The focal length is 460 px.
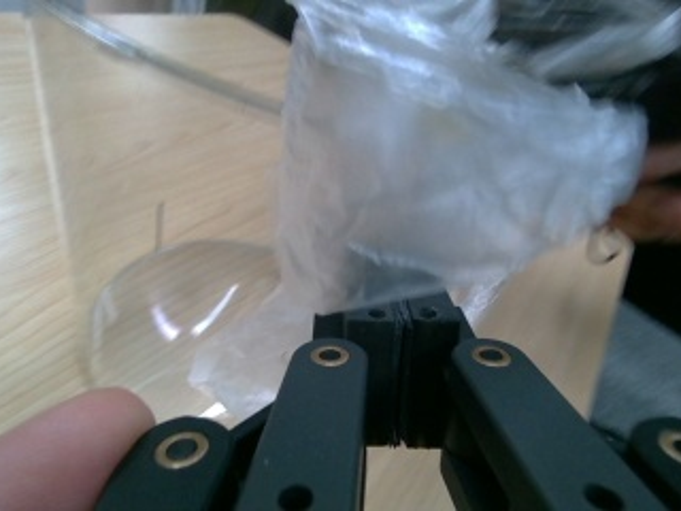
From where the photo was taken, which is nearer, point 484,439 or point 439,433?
point 484,439

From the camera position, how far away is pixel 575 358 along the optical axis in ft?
1.00

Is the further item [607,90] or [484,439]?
[607,90]

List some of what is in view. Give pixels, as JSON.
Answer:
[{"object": "crumpled bag", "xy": [443, 160]}]

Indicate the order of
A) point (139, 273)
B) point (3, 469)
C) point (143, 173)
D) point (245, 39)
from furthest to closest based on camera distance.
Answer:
point (245, 39), point (143, 173), point (139, 273), point (3, 469)

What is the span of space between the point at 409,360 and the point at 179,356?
6.53 inches

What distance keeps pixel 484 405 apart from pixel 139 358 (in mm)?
190

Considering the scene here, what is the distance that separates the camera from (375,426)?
8.4 centimetres

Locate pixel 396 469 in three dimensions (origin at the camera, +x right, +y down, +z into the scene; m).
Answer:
(0.026, 0.097, 0.209)

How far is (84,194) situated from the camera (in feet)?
0.93

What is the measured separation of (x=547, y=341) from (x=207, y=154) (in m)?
0.28

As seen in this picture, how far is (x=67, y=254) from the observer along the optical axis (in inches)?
9.65

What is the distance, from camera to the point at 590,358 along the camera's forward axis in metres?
0.31

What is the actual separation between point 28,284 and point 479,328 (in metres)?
0.26

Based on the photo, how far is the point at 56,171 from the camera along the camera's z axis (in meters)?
0.29

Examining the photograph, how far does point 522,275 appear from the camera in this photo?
0.36m

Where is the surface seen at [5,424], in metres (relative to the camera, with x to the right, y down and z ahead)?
(-0.128, 0.065, 0.175)

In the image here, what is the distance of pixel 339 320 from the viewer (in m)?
0.09
